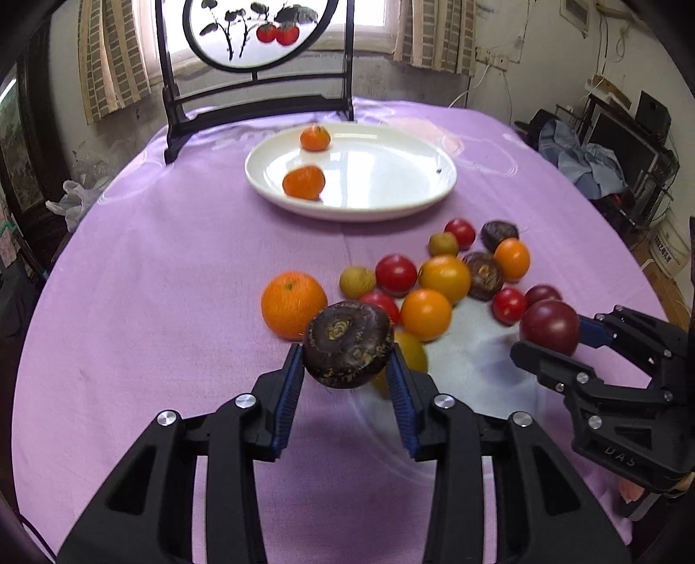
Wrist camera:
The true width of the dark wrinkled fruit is 1.5 inches.
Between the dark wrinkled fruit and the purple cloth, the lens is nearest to the dark wrinkled fruit.
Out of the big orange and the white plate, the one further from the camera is the white plate.
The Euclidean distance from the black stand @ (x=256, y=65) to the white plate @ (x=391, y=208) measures 15.5 inches.
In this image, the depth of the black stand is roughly 13.1 inches.
